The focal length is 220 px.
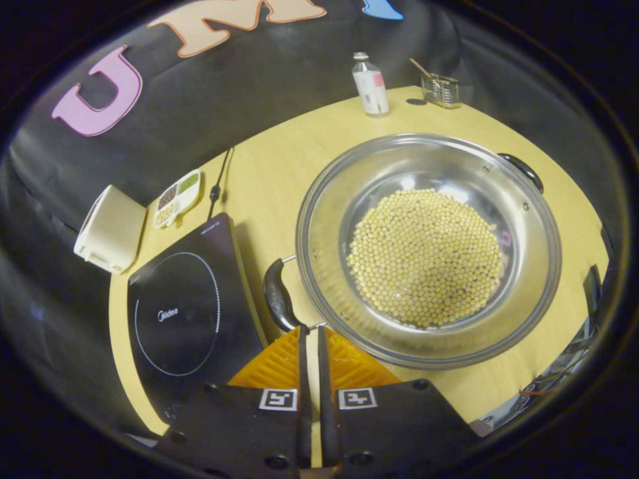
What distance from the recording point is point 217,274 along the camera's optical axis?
9.24 inches

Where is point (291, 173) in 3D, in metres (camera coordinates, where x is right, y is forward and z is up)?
(-0.050, 0.369, 0.137)

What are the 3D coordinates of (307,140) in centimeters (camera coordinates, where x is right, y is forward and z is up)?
(-2.4, 41.5, 24.4)

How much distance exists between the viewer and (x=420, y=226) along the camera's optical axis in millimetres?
242

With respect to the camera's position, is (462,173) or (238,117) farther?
(238,117)

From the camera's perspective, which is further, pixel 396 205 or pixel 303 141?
pixel 303 141

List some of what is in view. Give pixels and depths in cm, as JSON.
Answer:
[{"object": "steel pot", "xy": [325, 199], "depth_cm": 23.4}, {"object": "black induction cooktop", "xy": [180, 313], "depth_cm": 21.8}]

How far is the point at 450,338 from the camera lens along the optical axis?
0.16 metres

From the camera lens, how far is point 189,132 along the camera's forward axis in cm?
39.5

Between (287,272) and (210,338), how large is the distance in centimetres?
13.6

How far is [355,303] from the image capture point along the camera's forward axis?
206mm

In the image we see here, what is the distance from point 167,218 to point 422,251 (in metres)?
0.50

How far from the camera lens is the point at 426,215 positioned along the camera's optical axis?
0.25 m

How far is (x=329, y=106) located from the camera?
487 millimetres

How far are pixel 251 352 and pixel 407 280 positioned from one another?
0.18 m

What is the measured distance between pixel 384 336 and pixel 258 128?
1.919 ft

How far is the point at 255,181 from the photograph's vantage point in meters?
0.39

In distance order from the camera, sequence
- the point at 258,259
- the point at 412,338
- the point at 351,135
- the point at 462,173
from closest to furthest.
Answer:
the point at 412,338
the point at 462,173
the point at 258,259
the point at 351,135
